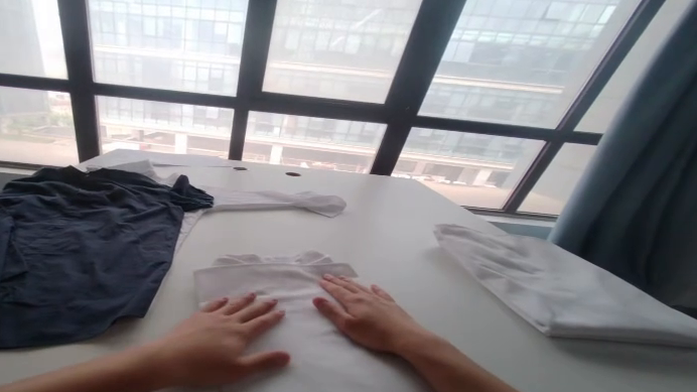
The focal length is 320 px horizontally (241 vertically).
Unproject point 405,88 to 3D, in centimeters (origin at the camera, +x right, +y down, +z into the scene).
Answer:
(25.0, -69.8, 174.2)

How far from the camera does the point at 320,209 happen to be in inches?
33.12

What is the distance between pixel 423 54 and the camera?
5.539 ft

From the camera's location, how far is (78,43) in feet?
3.943

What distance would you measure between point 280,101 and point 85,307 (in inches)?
60.30

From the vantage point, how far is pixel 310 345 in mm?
355

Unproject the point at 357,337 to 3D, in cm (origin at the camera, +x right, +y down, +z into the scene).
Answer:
(0.7, 21.4, 38.3)

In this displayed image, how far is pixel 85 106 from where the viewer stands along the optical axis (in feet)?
4.394

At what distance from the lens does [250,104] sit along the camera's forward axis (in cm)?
153.3

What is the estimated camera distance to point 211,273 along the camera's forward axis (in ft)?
1.397

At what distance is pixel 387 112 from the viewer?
1768 millimetres

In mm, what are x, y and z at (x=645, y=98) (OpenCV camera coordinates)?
(1343, -620, 2068)

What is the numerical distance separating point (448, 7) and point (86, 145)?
6.368 ft

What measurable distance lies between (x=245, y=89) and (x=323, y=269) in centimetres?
138.3

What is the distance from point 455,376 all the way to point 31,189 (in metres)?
0.840

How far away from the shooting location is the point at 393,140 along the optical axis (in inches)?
72.53
